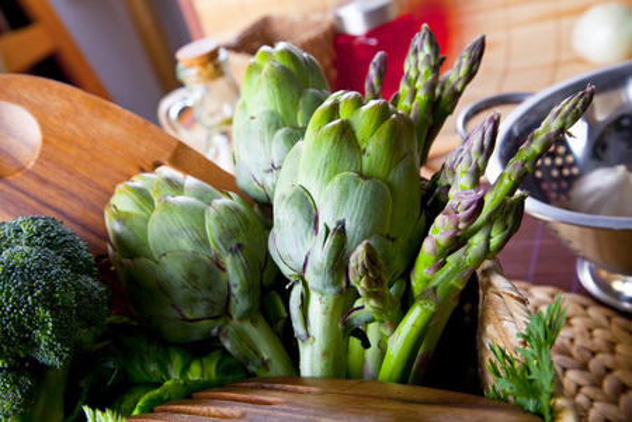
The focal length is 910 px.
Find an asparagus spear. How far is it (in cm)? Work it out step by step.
Position in the image: (534, 151)
Edge pixels: (464, 235), (590, 85)
Apparent span = √((590 − 464)² + (235 − 85)²) = 196 px
True span ≈ 9.7 cm
Depth = focal length × true span ÷ apparent span = 910 × 9.7 ÷ 196 = 45.0 cm
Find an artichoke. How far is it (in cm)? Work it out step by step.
Position in the image: (343, 215)
Edge pixels: (306, 373), (371, 100)
Apparent span = √((371 − 306)² + (373 − 100)²) = 281 px
True span ≈ 14.6 cm
Depth = focal length × true span ÷ apparent span = 910 × 14.6 ÷ 281 = 47.3 cm
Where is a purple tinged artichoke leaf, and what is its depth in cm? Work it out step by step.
Position in the image: (292, 229)
Edge pixels: (288, 277), (297, 184)
Apparent span = √((297 − 288)² + (277 − 184)²) = 93 px
True span ≈ 4.9 cm
Depth = focal length × true span ÷ apparent span = 910 × 4.9 ÷ 93 = 47.9 cm
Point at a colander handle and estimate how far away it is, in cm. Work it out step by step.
Position in the image: (486, 106)
Edge pixels: (457, 123), (531, 93)
Apparent span = √((531 − 457)² + (123 − 93)²) = 80 px
True span ≈ 6.6 cm
Depth = focal length × true span ÷ apparent span = 910 × 6.6 ÷ 80 = 75.1 cm
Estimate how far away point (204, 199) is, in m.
0.547
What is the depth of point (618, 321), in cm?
65.7
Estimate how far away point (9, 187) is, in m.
0.619
